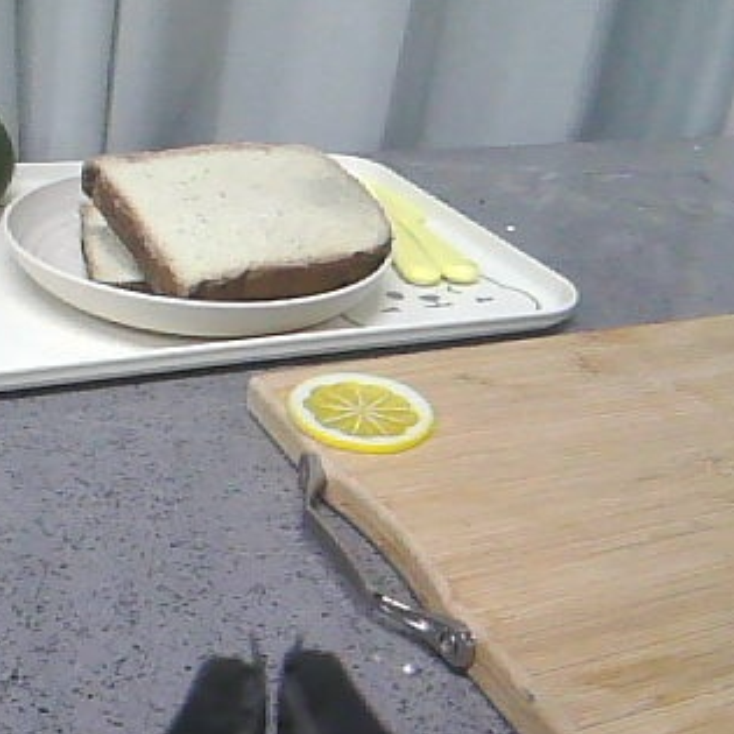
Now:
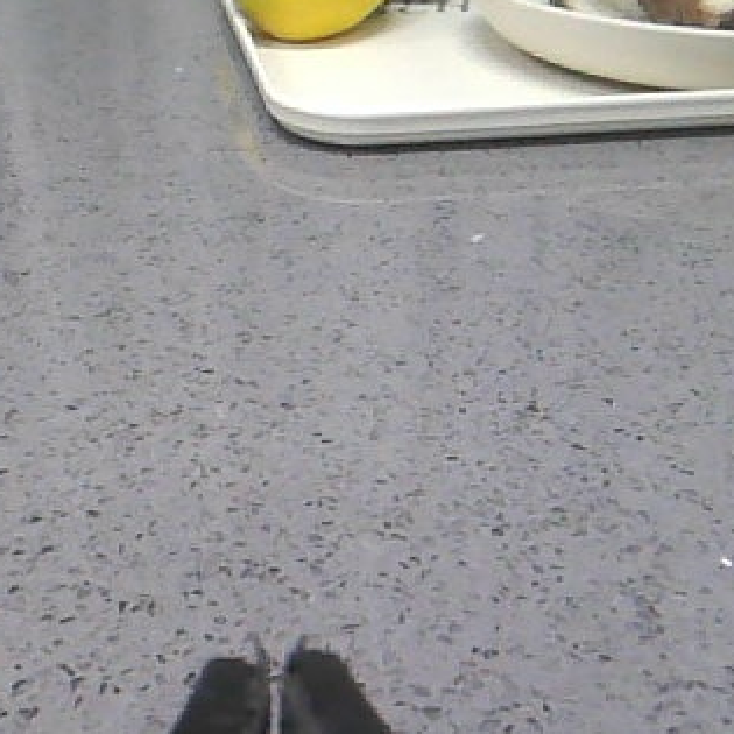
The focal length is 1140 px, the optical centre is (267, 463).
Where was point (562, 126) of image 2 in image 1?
[74, 378]
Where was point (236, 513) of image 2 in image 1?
out of view
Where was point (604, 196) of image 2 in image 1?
[101, 448]
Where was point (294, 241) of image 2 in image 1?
out of view
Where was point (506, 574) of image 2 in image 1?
out of view
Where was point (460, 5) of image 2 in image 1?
[9, 227]
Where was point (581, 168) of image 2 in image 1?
[87, 418]
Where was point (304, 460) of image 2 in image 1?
out of view
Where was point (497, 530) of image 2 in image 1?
out of view
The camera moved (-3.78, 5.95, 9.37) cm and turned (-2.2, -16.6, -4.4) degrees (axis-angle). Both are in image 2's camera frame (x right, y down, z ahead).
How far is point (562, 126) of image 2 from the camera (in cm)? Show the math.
Same point in image 1: (74, 378)
Lens distortion: small
Corrected for the turn = (74, 378) rotated by (2.2, 16.6, 4.4) degrees = (415, 332)
Parallax in y = 332 - 126 = 206 px
Pixels from centre = 332 - 463 = -131 px
Depth = (focal length × move down - pixels from centre × move ahead) / parallax = (1140 × 5.95 - (-131) × 9.37) / 206 = (6783 - (-1227.47)) / 206 = 8010.47 / 206 = 38.9 cm
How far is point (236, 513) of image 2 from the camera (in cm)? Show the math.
Same point in image 1: out of view, so can't triangulate
Depth by eye ≈ 22.1 cm
